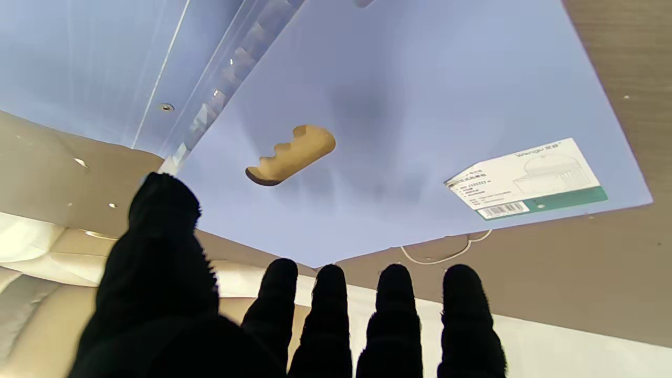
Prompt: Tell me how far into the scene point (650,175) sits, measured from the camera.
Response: Approx. 19.2 centimeters.

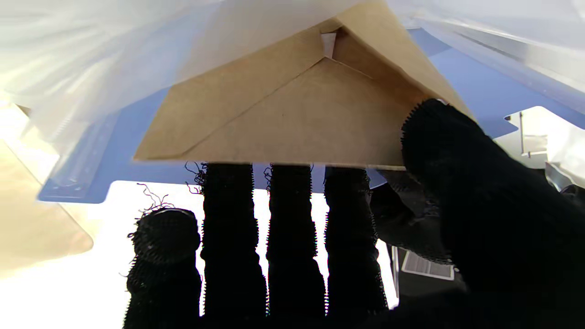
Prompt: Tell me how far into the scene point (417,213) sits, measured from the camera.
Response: Approx. 16.8 centimeters.

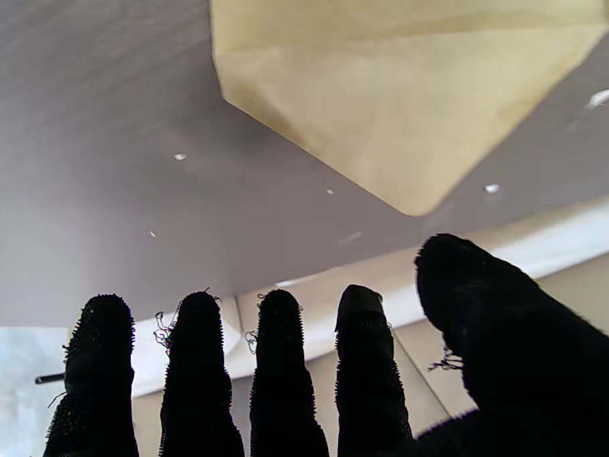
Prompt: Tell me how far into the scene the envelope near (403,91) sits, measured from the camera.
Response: Approx. 18.7 centimeters.

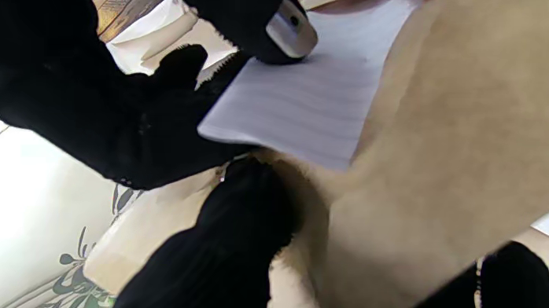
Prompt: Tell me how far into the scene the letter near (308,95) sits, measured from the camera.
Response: Approx. 12.2 centimeters.

